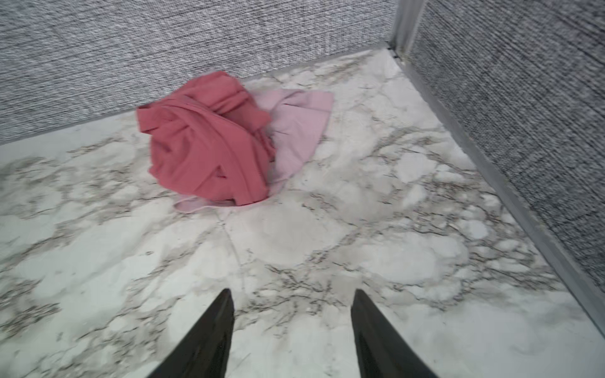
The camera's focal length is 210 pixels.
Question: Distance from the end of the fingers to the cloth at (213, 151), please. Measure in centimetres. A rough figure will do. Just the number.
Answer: 20

